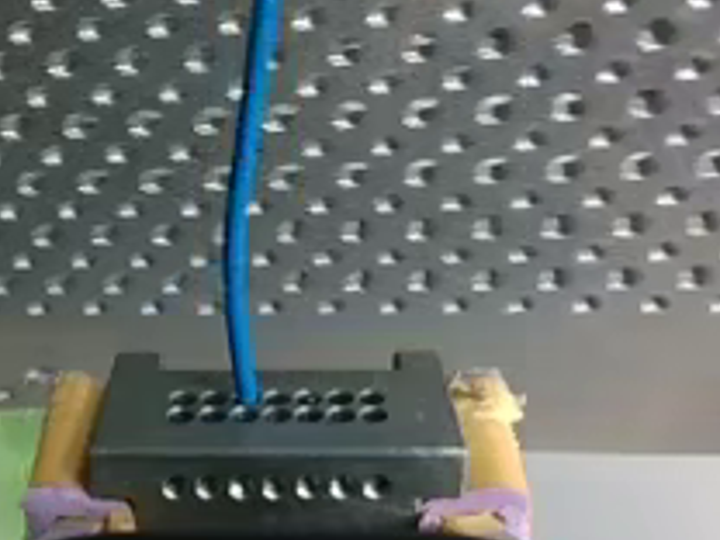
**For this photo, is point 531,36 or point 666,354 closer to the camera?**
Point 531,36.

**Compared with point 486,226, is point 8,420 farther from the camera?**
Yes.

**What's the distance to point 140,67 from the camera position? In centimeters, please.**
Approximately 29 centimetres.

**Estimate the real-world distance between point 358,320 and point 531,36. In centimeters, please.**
Approximately 11 centimetres.

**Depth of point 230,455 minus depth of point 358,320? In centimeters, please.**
Approximately -23 centimetres.

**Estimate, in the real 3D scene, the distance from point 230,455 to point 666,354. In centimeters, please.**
Approximately 26 centimetres.

